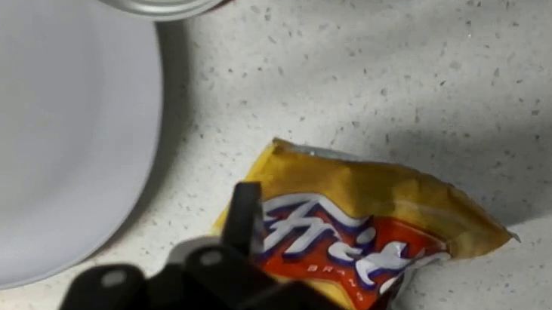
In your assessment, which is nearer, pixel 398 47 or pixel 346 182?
pixel 346 182

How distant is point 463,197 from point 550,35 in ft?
0.24

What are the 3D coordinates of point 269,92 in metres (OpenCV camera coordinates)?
(-0.003, -0.027, 0.240)

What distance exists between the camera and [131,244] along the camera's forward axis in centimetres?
29.2

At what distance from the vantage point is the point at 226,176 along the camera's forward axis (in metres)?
0.26

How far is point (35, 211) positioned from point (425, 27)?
0.681ft

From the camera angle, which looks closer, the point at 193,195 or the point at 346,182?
the point at 346,182

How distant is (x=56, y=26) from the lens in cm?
23.7

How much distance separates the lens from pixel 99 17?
23.0 centimetres

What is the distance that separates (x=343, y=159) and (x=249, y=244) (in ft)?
0.21

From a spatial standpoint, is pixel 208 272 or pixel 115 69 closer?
pixel 208 272

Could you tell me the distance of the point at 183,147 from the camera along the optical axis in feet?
0.85

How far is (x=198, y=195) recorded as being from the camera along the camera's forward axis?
0.889 feet

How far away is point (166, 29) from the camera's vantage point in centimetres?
23.4

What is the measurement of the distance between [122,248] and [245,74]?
12.1cm

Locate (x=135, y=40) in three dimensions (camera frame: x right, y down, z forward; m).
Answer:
(-0.057, -0.047, 0.226)

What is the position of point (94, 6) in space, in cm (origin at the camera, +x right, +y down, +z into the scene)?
(-7.4, -6.1, 22.9)

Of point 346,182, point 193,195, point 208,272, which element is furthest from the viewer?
point 193,195

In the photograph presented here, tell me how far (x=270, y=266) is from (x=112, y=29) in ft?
0.39

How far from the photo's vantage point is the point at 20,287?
1.042 ft

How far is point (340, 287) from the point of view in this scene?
23.3cm

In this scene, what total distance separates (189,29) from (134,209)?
0.328 feet

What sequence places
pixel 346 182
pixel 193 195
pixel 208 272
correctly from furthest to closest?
pixel 193 195
pixel 346 182
pixel 208 272
